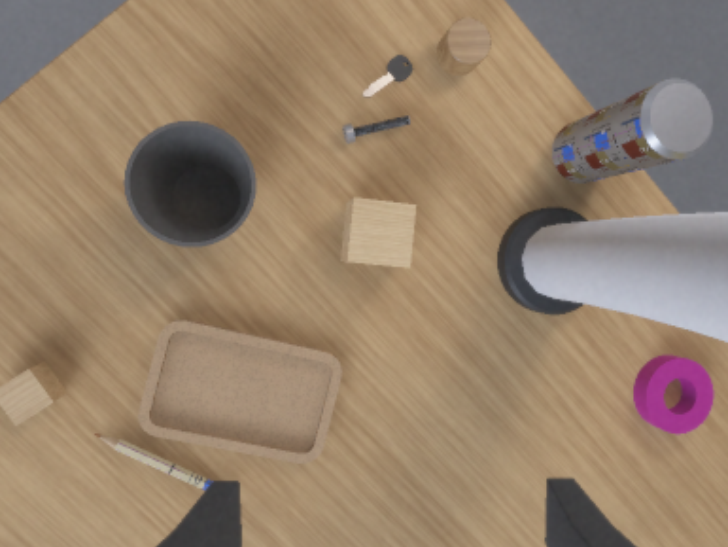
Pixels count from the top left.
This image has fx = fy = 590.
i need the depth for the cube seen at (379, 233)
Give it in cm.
43.4 cm
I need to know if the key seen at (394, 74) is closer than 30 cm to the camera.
No
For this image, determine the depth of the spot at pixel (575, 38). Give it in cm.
125.6 cm
